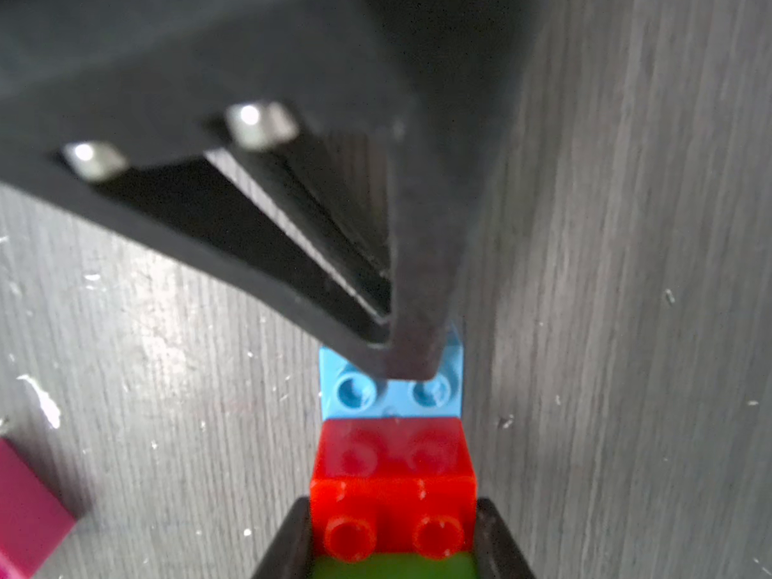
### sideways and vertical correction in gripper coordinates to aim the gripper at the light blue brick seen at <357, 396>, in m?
To line the gripper up with the light blue brick seen at <357, 396> in its own frame, it should move 0.012 m left and 0.024 m up.

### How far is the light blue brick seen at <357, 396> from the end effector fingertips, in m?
Around 0.029 m to the light blue brick seen at <357, 396>.

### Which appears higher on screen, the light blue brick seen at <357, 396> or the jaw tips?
In the photo, the light blue brick seen at <357, 396> appears higher than the jaw tips.

